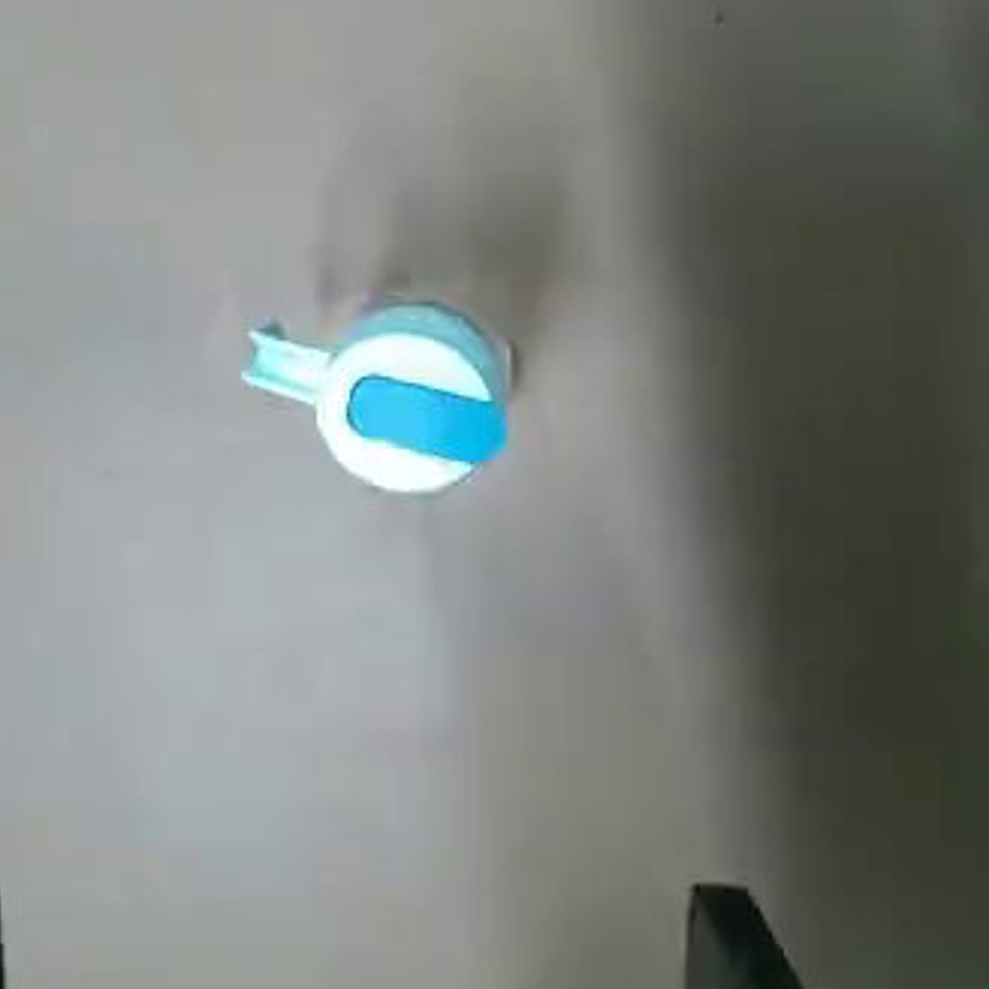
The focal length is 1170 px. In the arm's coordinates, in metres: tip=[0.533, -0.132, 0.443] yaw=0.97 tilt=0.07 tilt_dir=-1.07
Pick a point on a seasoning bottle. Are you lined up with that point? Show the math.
Seasoning bottle: at (408, 396)
Spot straight below the gripper: (442, 458)
Error right in the image ≈ -0.006 m
Error up in the image ≈ 0.048 m
Image right, in the arm's axes = (cos(yaw), sin(yaw)) = (cos(0.97), sin(0.97)) = (0.565, 0.825)
Image up, in the arm's axes = (-sin(yaw), cos(yaw)) = (-0.825, 0.565)
Move = error right × image right + error up × image up = -0.006 × (0.565, 0.825) + 0.048 × (-0.825, 0.565) = (-0.043, 0.022) m
New position = tip + move = (0.533, -0.132) + (-0.043, 0.022) = (0.490, -0.110) m
Distance to move = √((-0.043)² + 0.022²) = 0.048 m
Lined up (within 0.02 m)? 0.048 ≥ 0.02, so no
